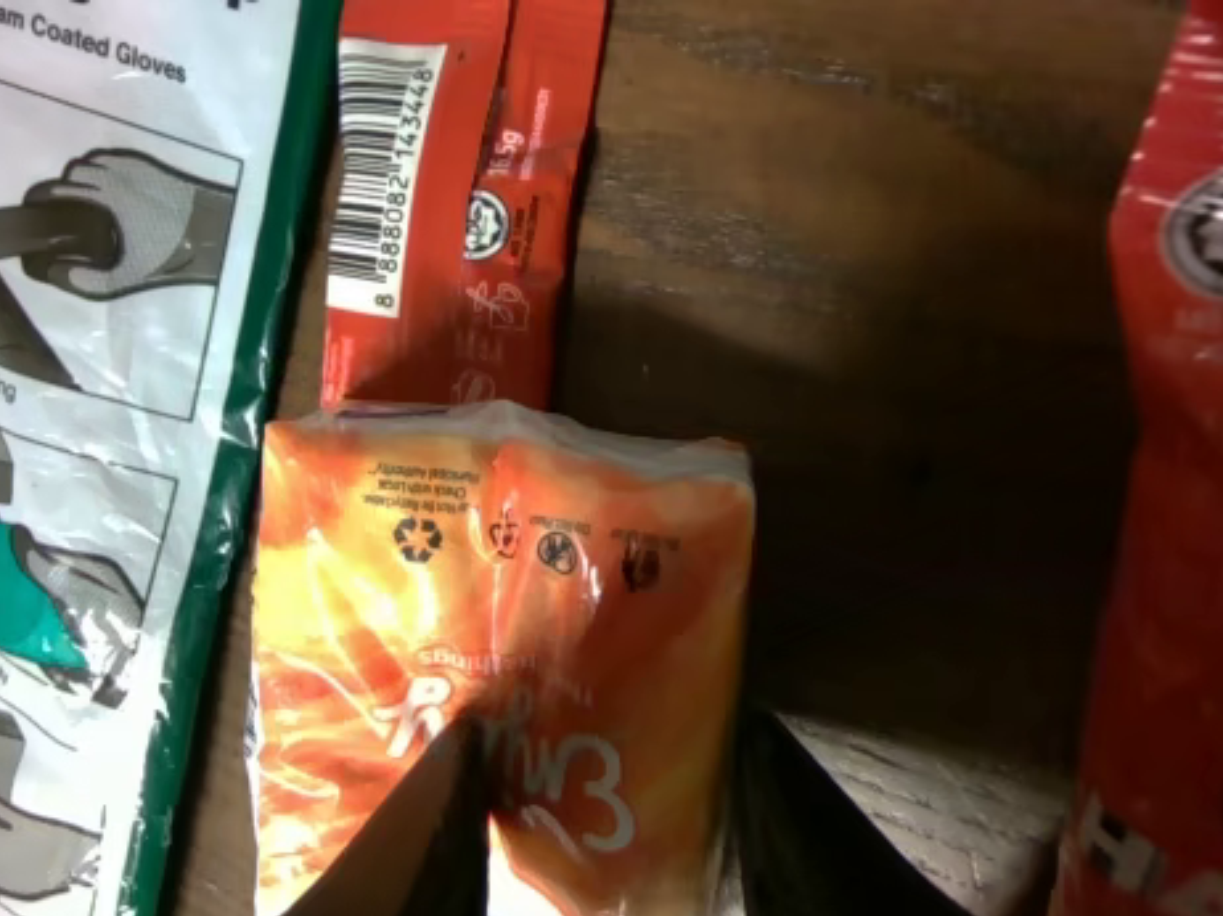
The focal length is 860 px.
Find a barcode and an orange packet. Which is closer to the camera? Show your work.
Barcode: pixel (390, 75), depth: about 10.4 cm
Orange packet: pixel (506, 551), depth: about 8.4 cm
Depths: 8.4 < 10.4
Closer: orange packet
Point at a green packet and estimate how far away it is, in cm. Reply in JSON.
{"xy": [35, 157], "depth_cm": 11.8}
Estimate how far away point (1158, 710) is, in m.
0.06
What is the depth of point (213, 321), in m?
0.12
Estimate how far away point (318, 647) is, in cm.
9.0
